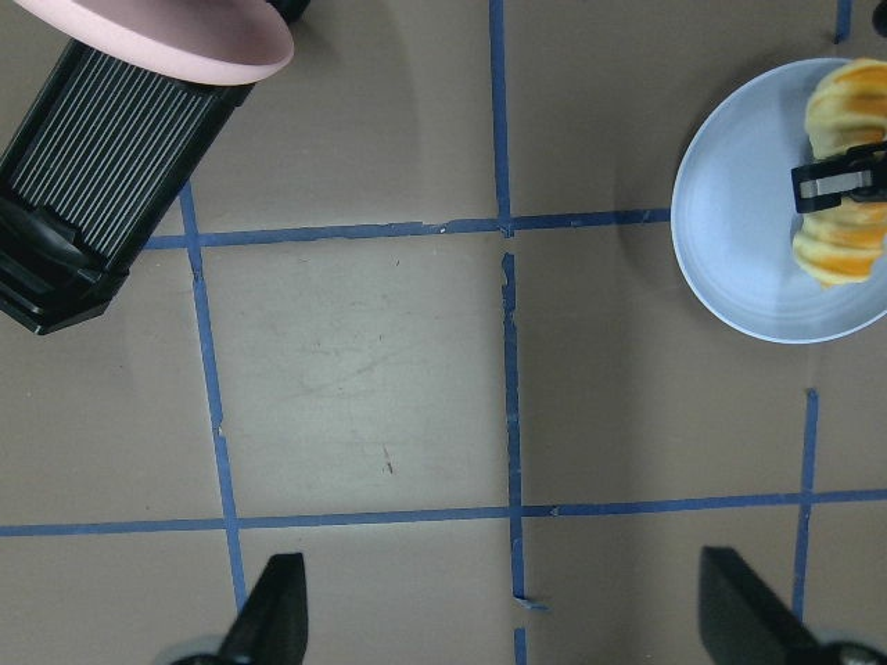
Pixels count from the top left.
| delta to the bread at (839, 241) (gripper frame) (centimeters; use signs: + is left and down and forward) | -25.7, -9.1, 29.0 |
